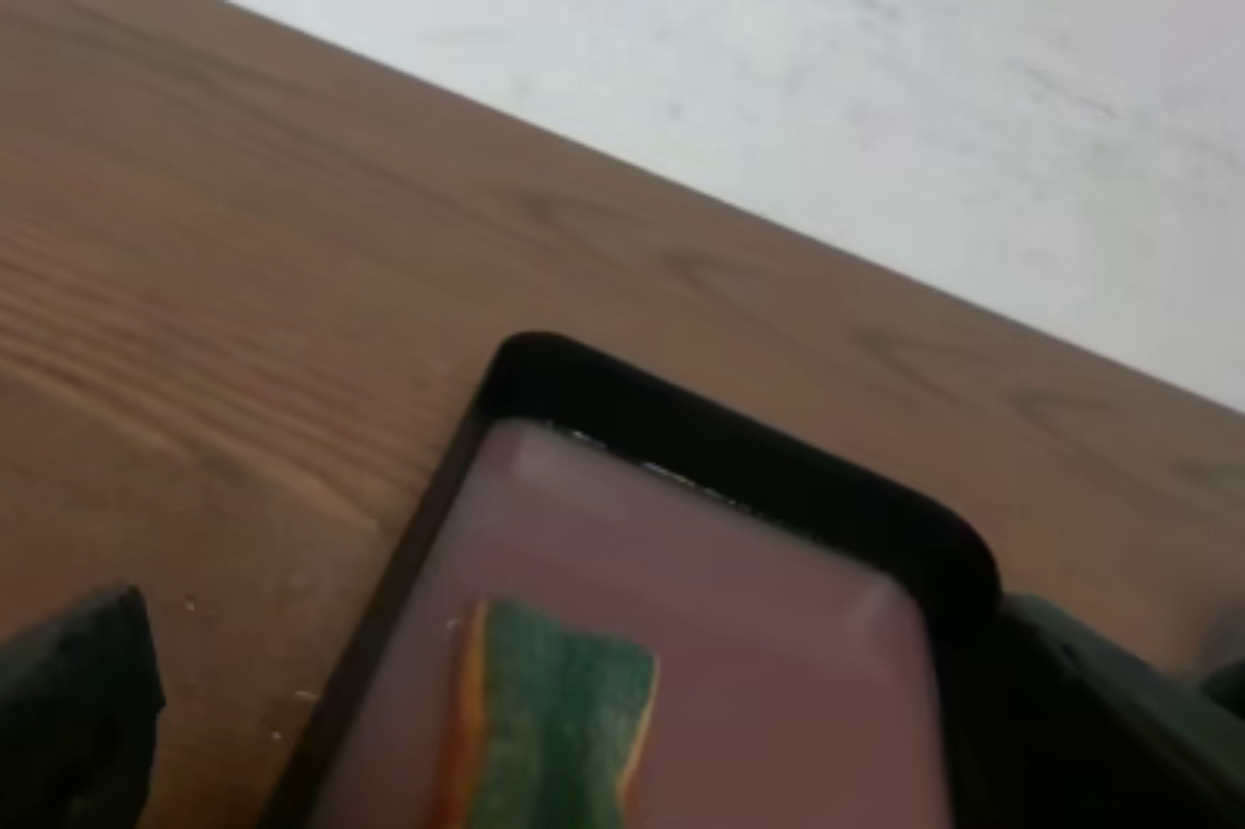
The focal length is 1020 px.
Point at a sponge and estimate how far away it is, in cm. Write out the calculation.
Pixel: (561, 705)
Endpoints: (458, 719), (636, 754)
Size in pixels = √((636 - 458)² + (754 - 719)²) = 181 px
Actual size ≈ 4.5 cm
Distance = focal length · actual size / size in pixels = 1020 · 4.5 / 181 = 25.4 cm
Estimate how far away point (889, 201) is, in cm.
60.8
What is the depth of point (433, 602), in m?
0.295
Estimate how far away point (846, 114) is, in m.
0.586
